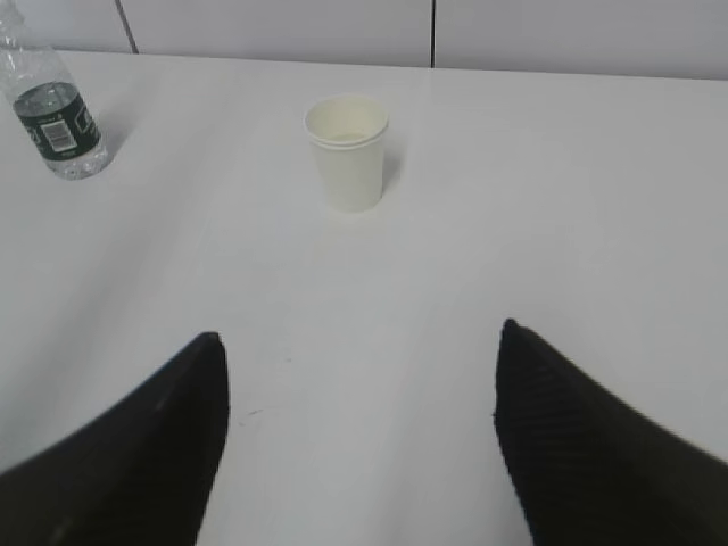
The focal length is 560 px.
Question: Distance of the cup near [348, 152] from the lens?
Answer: 45.8 centimetres

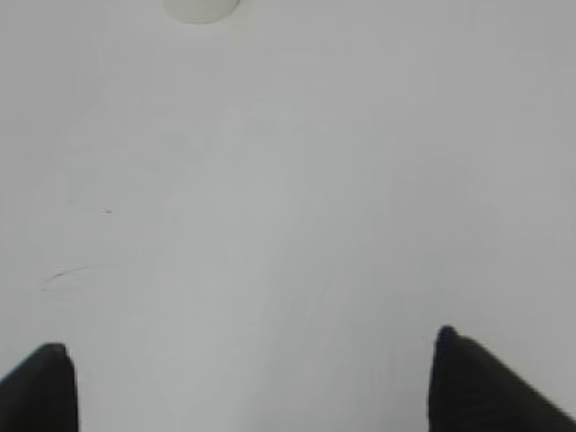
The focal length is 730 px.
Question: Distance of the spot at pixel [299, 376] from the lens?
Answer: 34.7 centimetres

